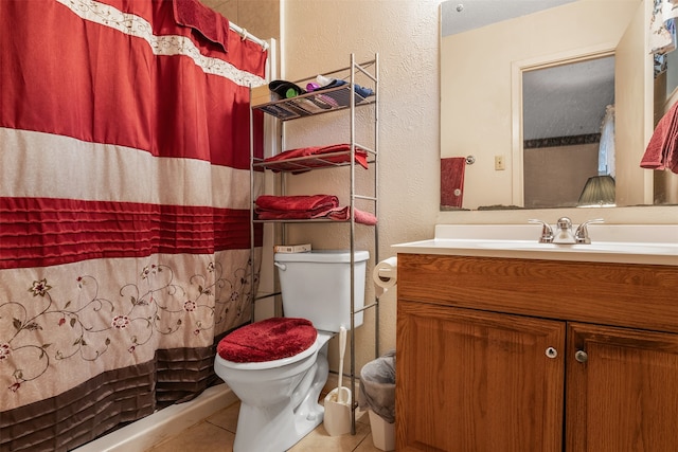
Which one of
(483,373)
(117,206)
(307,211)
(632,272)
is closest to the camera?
(632,272)

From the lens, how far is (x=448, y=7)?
1.51m

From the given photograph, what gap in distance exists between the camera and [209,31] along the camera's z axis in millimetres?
1558

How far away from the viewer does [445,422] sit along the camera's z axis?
1.07 meters

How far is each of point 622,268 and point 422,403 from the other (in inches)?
26.3

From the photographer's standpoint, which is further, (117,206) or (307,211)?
(307,211)

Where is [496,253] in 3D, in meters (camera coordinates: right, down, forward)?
(0.44, 0.08, 0.99)

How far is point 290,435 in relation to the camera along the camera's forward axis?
4.44 feet

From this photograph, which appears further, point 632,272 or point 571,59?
point 571,59

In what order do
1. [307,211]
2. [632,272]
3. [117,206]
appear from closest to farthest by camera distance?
1. [632,272]
2. [117,206]
3. [307,211]

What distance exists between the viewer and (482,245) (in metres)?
1.22

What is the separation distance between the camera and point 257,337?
1.33 metres

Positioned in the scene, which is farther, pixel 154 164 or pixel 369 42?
pixel 369 42

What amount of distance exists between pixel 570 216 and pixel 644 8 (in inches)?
29.3

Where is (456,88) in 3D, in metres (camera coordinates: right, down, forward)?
(0.50, -0.58, 1.50)

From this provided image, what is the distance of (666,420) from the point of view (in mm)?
817

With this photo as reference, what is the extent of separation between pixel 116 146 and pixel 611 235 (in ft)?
5.78

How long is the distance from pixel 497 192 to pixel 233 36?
1435mm

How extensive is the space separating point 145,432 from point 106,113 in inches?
46.0

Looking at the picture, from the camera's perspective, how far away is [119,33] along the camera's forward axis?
126cm

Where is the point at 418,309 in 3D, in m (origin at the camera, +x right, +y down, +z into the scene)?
(0.25, 0.26, 1.11)

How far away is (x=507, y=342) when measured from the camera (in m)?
0.98

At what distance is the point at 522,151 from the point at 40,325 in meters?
1.75
